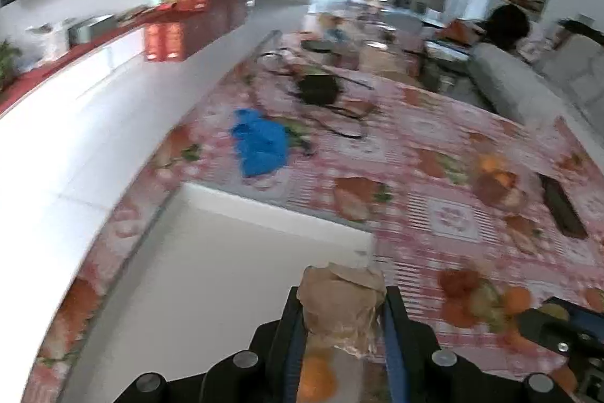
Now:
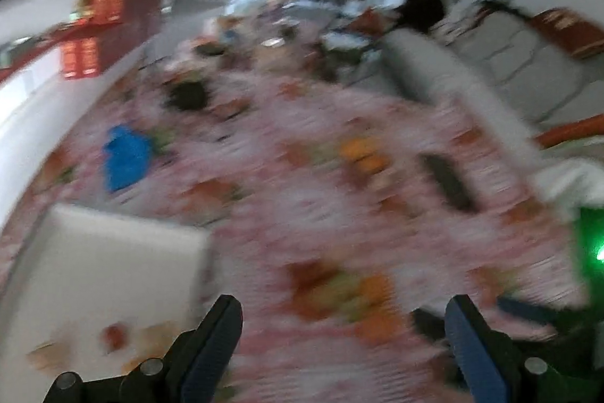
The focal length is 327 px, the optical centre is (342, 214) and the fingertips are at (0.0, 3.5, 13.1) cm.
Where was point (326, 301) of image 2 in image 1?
[478, 309]
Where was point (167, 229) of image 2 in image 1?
[326, 224]
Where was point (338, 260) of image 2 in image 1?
[481, 270]
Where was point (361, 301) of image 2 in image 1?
[502, 312]
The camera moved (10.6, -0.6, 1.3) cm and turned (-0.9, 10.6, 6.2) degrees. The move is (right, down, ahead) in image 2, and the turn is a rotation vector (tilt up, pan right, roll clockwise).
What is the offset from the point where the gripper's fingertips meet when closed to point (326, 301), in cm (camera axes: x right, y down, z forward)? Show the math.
Match in image 1: (478, 309)
Lens distortion: too large to triangulate
Depth: about 32.9 cm
Right of the camera: about -1.7 cm
Down from the camera: about 8.9 cm
From the fingertips = (right, down, depth) - fingertips = (-1.7, 8.9, 32.9) - (0.0, 3.5, 13.1) = (-1.7, 5.4, 19.8) cm
Between the fingers? no
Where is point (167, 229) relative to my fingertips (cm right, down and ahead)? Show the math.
Match in image 1: (326, 224)
Lens distortion: too large to triangulate
Depth: about 30.3 cm
Right of the camera: about -18.1 cm
Down from the camera: about 1.5 cm
From the fingertips = (right, down, depth) - fingertips = (-18.1, 1.5, 30.3) - (0.0, 3.5, 13.1) = (-18.1, -2.0, 17.2) cm
Between the fingers? no
